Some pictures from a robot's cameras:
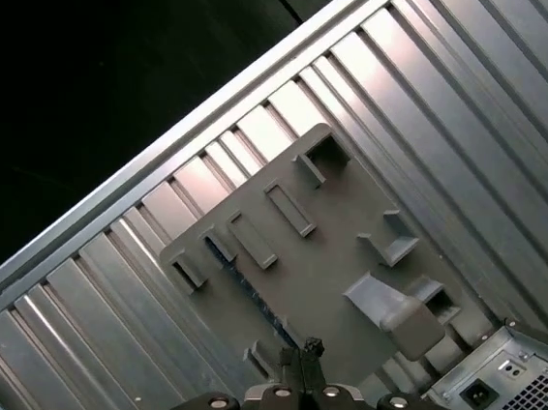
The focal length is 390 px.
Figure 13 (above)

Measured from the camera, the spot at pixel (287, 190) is 356 millimeters away.
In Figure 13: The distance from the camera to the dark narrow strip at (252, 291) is 360 millimeters.
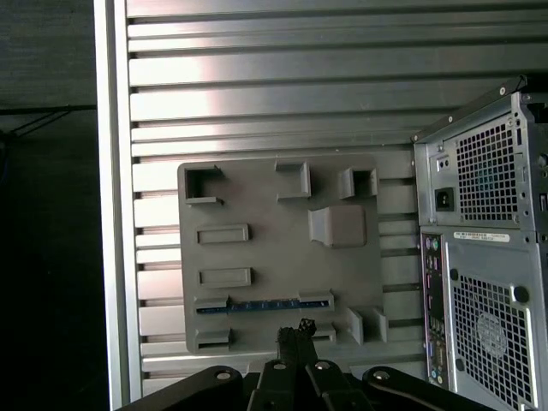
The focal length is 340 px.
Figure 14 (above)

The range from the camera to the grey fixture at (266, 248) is 370 millimeters.
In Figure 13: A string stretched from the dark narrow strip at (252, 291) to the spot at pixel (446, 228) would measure 198 millimeters.
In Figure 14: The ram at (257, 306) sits 354 millimeters from the camera.
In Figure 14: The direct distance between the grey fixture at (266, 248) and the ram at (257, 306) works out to 62 millimeters.
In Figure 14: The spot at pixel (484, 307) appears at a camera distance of 266 millimeters.
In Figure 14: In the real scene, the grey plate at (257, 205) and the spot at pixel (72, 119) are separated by 1151 millimeters, point to point.
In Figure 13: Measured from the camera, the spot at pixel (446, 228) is 373 millimeters away.
